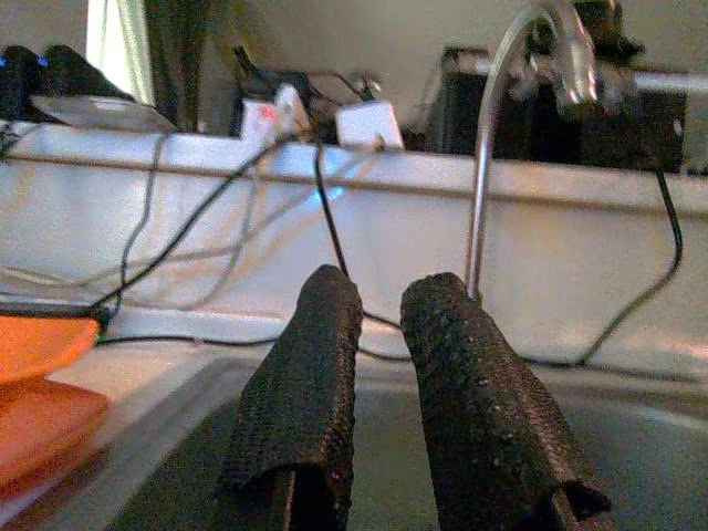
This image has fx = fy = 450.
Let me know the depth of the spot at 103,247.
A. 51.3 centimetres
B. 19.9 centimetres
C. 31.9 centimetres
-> A. 51.3 centimetres
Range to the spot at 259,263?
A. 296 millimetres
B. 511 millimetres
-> B. 511 millimetres
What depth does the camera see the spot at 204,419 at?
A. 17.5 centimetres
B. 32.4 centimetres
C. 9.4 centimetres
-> B. 32.4 centimetres
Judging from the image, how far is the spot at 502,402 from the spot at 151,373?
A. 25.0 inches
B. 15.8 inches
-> B. 15.8 inches
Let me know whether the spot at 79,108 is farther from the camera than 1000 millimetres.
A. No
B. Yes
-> A. No
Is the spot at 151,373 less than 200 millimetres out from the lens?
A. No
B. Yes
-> A. No
